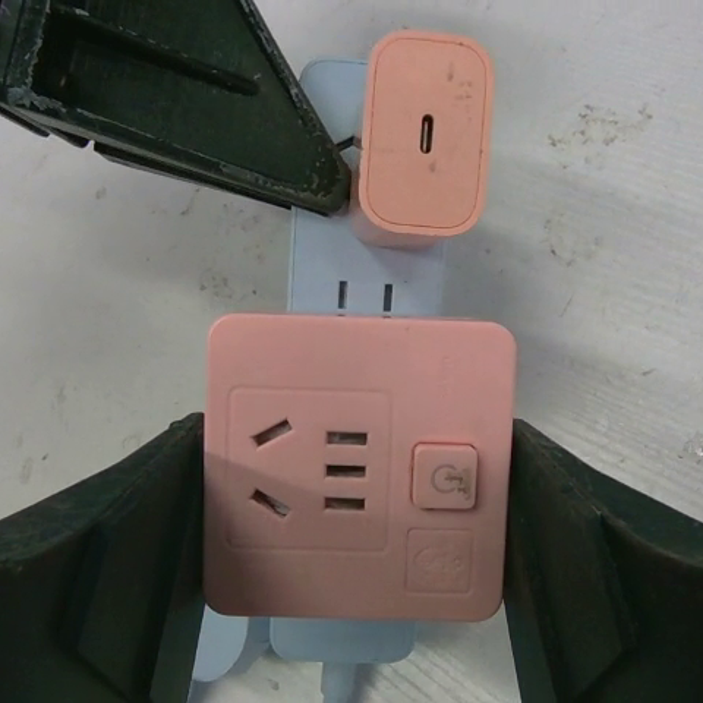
Compared with the square pink plug-in adapter at 361,416, does the light blue power strip at 352,279 need the focus ring turned more toward infinity? -> yes
With only the camera's flash lighting them and equally reflective surfaces, which should I tell someone will look dimmer, the light blue power strip at 352,279 or the square pink plug-in adapter at 361,416? -> the light blue power strip
